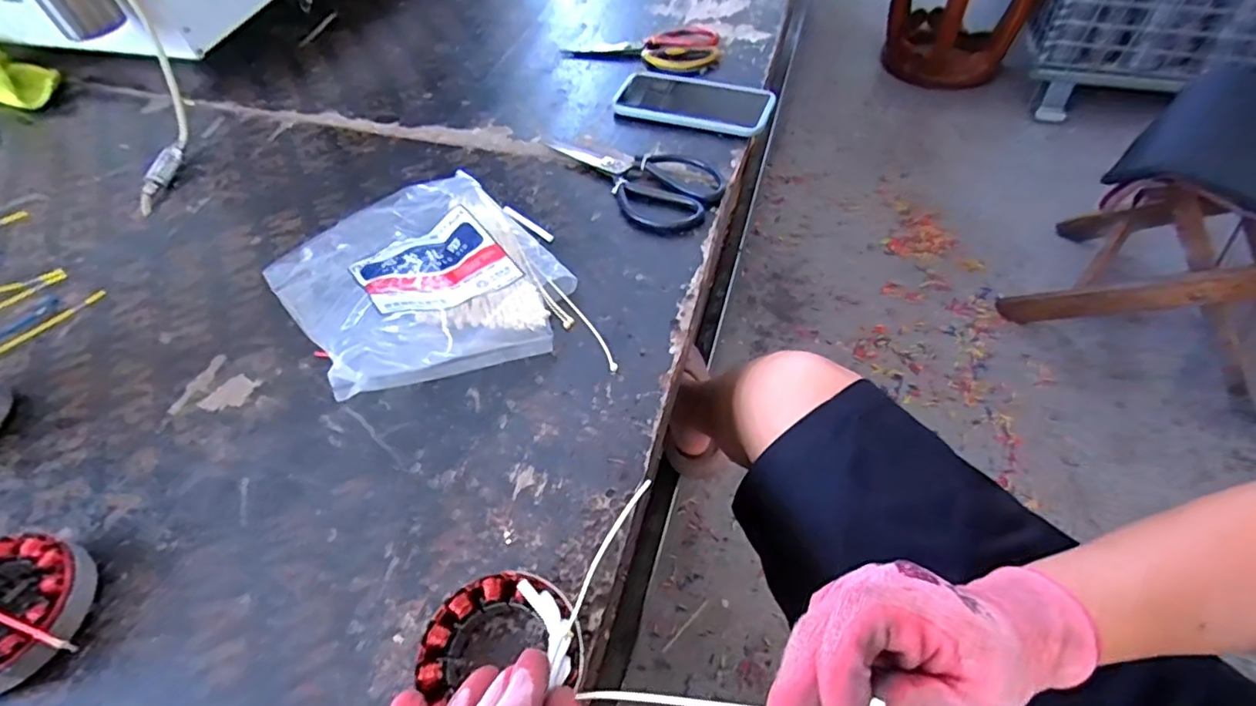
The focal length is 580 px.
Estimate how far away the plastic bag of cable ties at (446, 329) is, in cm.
48.3
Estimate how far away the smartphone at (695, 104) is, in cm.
66.2
